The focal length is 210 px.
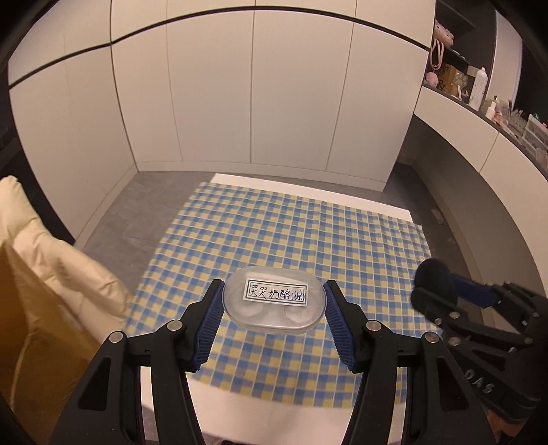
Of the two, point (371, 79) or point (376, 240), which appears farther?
point (371, 79)

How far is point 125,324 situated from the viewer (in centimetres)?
26.8

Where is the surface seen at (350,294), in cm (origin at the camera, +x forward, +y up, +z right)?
(33.7, -11.0, 13.6)

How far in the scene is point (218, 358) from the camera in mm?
258

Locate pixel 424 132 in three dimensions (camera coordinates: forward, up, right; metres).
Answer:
(1.371, 0.892, 1.366)

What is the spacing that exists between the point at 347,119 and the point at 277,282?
1151 mm

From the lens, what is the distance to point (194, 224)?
1.382 ft

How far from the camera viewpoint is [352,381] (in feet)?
0.779

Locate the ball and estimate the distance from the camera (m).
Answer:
(435, 276), 0.134 m

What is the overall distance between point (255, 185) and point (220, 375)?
16.76 inches

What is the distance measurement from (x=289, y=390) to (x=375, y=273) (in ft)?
0.860

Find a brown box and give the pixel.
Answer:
(31, 325)

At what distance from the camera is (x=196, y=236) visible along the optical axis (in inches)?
15.80

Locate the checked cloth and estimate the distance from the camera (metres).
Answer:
(274, 233), 0.419 metres

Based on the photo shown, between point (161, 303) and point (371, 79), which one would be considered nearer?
point (161, 303)

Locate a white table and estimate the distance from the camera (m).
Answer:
(307,192), 0.511 m

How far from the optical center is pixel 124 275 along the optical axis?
80.9 centimetres

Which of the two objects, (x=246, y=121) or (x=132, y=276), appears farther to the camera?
(x=246, y=121)

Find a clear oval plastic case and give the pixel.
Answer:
(274, 305)

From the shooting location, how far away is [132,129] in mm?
1073

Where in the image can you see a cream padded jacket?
(51,267)

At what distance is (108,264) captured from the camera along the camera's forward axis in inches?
32.70

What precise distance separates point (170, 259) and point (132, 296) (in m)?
0.107
